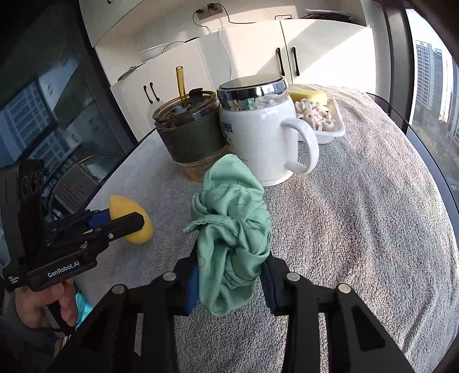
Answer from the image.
<question>Please work out how wide the crumpled mint-green cloth is. Report lengths in centimetres.</question>
<answer>4.2</answer>
<question>Please report the distance between the lens and the grey towel-covered table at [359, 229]. Report lengths in centimetres.</question>
<answer>13.7</answer>
<question>camera to the white lidded mug distance pls
Report lengths in centimetres.</question>
<answer>16.4</answer>
<question>The crumpled mint-green cloth at [232, 232] and the grey towel-covered table: distance (centimetres)?</question>
<answer>13.3</answer>
<question>Distance of the crumpled mint-green cloth from the lens (centimetres)?</question>
<answer>9.3</answer>
